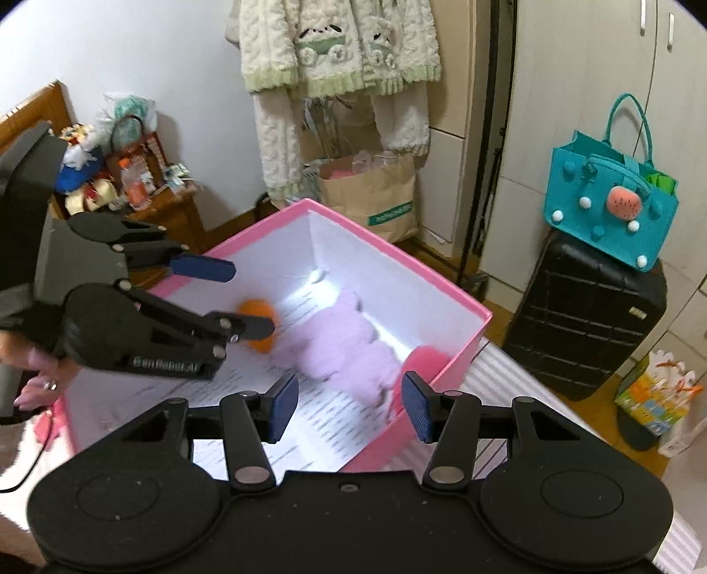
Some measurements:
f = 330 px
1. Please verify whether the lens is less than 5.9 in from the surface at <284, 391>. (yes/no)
yes
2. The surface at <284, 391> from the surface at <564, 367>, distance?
36.4 in
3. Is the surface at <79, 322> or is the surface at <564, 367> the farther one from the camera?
the surface at <564, 367>
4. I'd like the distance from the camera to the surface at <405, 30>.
25.5 in
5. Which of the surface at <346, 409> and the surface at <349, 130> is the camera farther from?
the surface at <349, 130>
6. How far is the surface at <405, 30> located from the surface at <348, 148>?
24.6 in
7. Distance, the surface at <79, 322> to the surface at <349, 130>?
51.5 in
